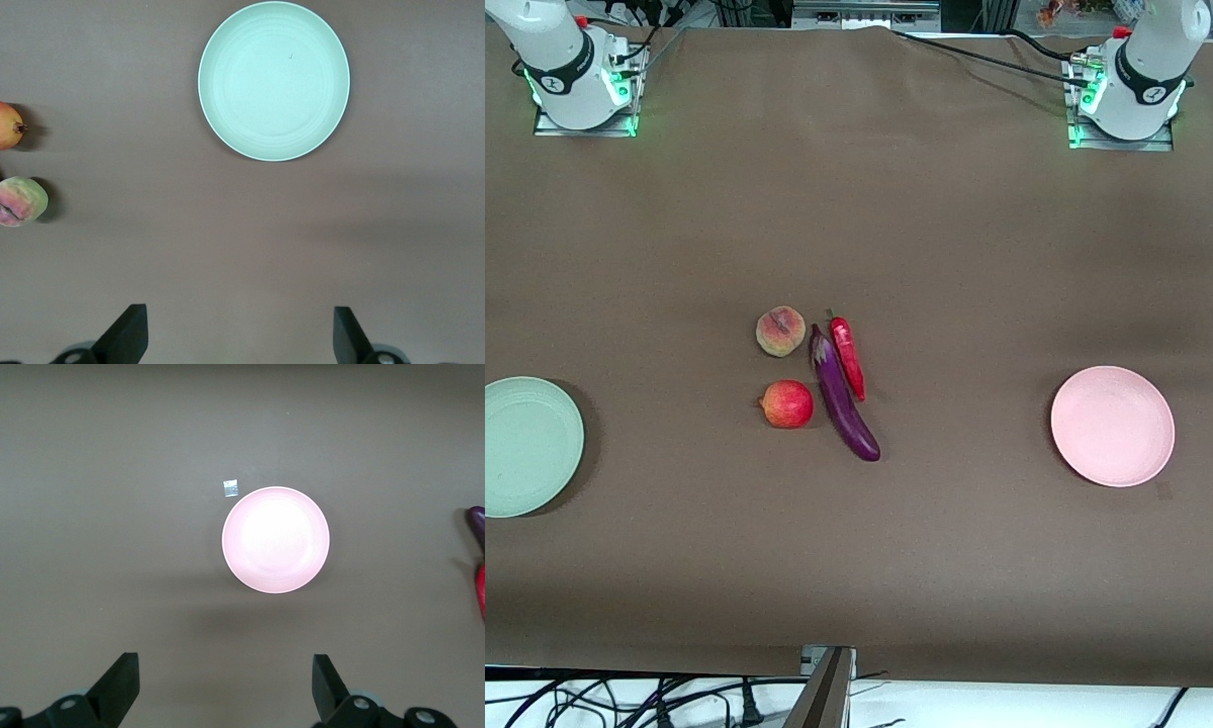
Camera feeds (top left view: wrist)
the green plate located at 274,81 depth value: 49 cm
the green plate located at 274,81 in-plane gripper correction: 3 cm right and 20 cm up
